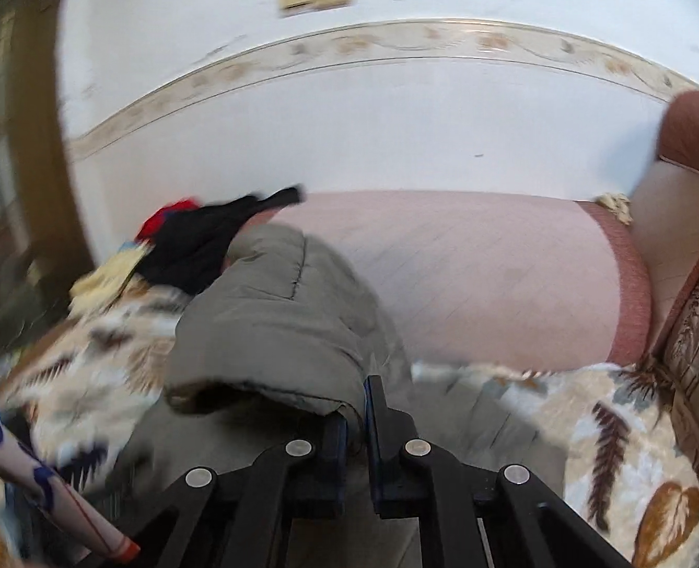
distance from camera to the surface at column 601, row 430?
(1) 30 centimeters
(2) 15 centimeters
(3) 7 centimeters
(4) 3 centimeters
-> (1) 30 centimeters
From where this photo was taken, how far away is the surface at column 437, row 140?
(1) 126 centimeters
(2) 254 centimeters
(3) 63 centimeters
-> (3) 63 centimeters
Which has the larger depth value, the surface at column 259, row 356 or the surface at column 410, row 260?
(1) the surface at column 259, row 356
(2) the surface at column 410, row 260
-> (2) the surface at column 410, row 260
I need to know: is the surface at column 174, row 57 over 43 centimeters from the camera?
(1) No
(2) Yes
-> (2) Yes
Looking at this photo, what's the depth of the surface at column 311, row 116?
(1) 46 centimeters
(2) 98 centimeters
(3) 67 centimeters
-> (3) 67 centimeters
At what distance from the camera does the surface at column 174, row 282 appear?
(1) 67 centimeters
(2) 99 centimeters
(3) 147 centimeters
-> (1) 67 centimeters
